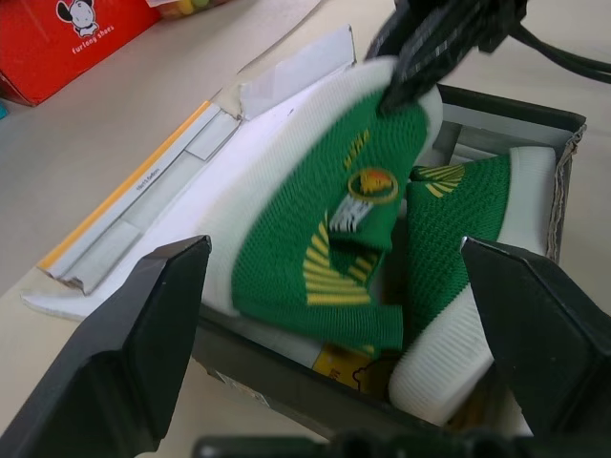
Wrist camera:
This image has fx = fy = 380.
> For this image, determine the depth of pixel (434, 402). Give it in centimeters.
13.5
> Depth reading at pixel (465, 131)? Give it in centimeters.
22.4
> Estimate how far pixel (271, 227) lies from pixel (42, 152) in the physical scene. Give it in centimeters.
29.3
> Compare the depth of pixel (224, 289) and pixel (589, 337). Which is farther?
pixel (224, 289)
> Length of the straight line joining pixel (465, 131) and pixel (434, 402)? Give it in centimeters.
15.9
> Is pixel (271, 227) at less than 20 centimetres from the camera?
yes
